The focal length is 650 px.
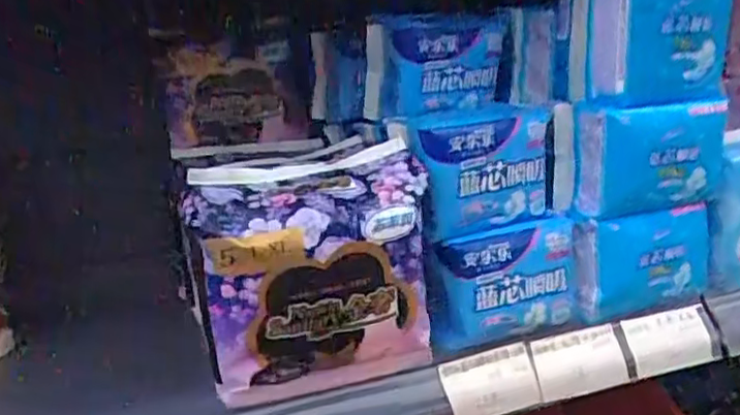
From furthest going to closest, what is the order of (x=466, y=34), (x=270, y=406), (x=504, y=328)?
(x=466, y=34) > (x=504, y=328) > (x=270, y=406)

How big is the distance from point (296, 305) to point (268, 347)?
33 mm

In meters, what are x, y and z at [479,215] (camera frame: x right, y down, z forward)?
(0.078, 0.006, 0.465)

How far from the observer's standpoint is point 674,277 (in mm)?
504

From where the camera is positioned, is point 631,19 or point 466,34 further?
point 466,34

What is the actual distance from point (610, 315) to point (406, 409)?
17.5 centimetres

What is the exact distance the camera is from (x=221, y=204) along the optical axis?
0.397 metres

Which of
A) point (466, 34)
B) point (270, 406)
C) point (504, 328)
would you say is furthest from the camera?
point (466, 34)

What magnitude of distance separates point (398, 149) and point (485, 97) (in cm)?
14.8

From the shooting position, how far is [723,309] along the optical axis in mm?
517

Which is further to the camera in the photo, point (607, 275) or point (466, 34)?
point (466, 34)

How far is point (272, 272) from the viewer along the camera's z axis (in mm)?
385

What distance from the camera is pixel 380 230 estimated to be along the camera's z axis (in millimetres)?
406

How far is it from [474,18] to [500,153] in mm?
144

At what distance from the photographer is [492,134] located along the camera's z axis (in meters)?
0.466

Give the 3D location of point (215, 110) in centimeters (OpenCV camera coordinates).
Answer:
(-14.7, -9.2, 62.3)

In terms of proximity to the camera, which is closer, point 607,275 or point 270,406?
point 270,406

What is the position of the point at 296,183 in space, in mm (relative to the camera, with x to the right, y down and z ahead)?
(-48, -16, 425)

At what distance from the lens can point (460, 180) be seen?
1.474 feet

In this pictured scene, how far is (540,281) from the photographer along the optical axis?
475mm

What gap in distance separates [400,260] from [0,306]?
0.414m

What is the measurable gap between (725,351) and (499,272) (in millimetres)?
201

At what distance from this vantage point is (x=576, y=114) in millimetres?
487
